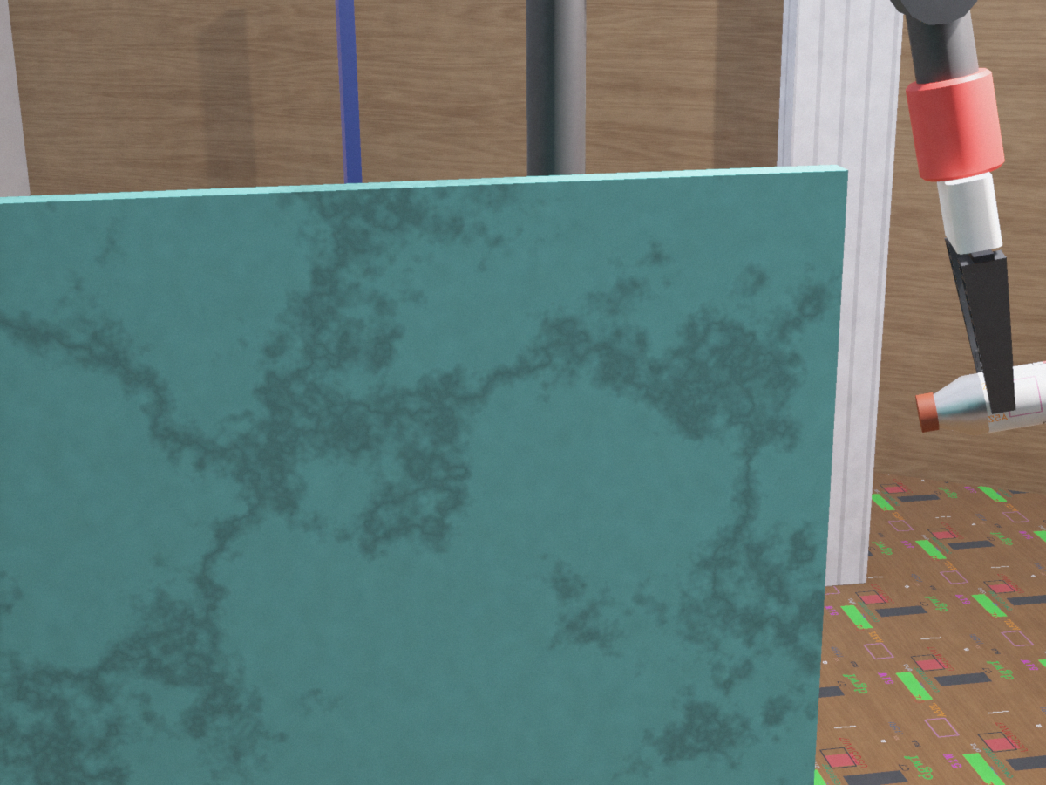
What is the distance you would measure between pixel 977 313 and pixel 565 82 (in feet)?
1.15

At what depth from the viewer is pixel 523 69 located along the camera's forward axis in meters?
4.13

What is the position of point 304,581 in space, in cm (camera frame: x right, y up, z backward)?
(-12.9, -11.2, -86.4)

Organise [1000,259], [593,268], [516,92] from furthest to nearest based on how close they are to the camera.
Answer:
[516,92], [1000,259], [593,268]

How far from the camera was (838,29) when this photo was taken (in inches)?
117.09

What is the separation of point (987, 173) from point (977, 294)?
89mm

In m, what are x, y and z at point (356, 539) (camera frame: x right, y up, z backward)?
(-0.098, -0.087, -0.862)

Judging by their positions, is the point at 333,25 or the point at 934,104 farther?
the point at 333,25

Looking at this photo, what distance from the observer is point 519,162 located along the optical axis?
422.0 cm

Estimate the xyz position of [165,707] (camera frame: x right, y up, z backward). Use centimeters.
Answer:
(-21.4, -18.9, -87.5)

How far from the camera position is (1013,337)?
380.2cm

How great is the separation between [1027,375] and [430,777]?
0.55m

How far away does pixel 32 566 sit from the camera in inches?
32.88

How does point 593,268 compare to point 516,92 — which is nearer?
point 593,268

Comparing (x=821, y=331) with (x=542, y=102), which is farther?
(x=542, y=102)

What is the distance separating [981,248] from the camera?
42.04 inches

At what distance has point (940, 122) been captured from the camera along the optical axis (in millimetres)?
1061

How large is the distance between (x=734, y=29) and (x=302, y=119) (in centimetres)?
138.0

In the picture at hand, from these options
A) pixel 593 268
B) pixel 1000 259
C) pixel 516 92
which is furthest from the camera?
pixel 516 92

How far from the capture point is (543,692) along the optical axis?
0.91m

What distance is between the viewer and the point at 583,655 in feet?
2.98

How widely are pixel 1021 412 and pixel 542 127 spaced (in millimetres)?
425

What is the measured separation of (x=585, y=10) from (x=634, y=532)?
1.344 ft
